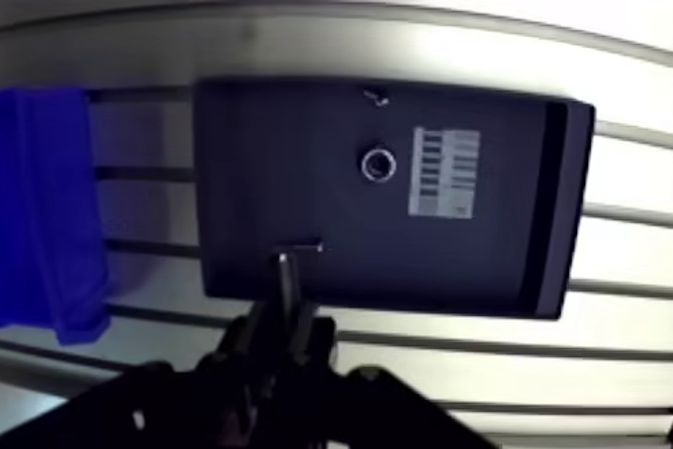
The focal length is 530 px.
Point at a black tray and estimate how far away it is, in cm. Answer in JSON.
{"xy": [447, 233], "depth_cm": 30.0}
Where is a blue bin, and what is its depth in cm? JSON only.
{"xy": [14, 222], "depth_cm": 31.0}
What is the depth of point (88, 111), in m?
0.279
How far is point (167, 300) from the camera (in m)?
0.333
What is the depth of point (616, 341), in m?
0.334
